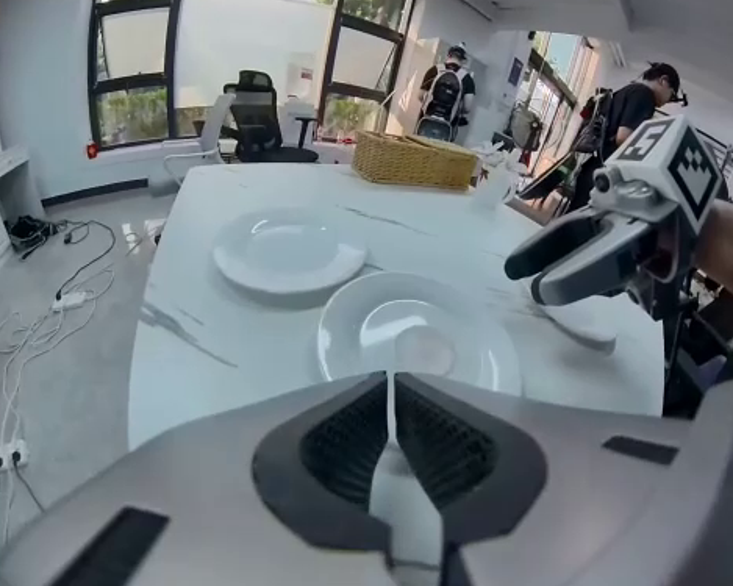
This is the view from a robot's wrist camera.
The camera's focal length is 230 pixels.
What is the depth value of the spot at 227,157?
1.70 m
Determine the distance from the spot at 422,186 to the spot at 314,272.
0.41 m
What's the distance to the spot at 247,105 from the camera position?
1.47 m
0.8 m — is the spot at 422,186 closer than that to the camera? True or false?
true
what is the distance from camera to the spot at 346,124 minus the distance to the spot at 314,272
2.40 m
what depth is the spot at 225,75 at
1.67 m
